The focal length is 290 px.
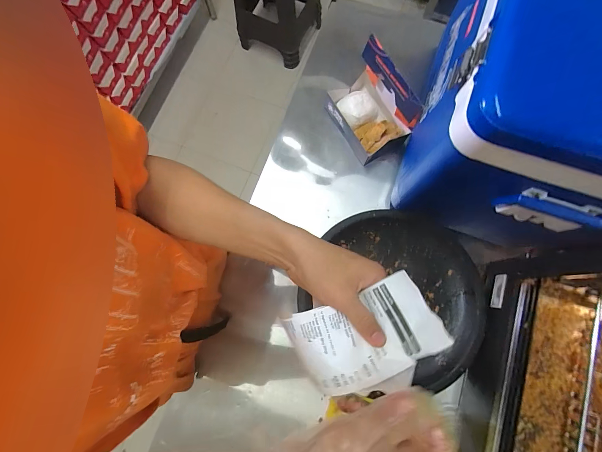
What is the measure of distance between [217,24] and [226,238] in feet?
5.82

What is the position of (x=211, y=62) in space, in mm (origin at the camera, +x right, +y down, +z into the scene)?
(-505, -917, 1640)

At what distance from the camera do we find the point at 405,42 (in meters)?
1.64

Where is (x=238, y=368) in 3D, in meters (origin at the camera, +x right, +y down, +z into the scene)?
(-0.149, 0.341, 0.696)

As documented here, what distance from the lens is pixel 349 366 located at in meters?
0.26

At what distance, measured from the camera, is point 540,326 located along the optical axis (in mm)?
461

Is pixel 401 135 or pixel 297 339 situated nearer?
pixel 297 339

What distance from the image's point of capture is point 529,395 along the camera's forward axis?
443mm

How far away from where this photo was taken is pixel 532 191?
347 millimetres

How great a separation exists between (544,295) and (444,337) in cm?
32.7

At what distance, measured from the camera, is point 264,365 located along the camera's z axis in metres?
0.70

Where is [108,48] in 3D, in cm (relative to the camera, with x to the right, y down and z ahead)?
(-76.5, -70.5, 115.6)

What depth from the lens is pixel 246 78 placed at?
5.359 feet

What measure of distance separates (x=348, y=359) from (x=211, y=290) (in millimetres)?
315

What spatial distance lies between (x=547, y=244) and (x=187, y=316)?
2.067ft

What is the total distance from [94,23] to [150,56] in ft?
0.90

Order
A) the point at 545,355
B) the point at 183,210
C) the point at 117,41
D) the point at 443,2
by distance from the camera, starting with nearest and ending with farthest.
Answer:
the point at 183,210 → the point at 545,355 → the point at 117,41 → the point at 443,2

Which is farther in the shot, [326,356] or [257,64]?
[257,64]

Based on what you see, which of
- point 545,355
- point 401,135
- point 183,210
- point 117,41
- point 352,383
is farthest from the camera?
point 117,41

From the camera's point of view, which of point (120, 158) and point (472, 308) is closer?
point (120, 158)

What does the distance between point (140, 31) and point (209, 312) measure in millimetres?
1353

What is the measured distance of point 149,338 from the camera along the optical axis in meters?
0.32

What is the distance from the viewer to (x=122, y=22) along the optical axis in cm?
117.8
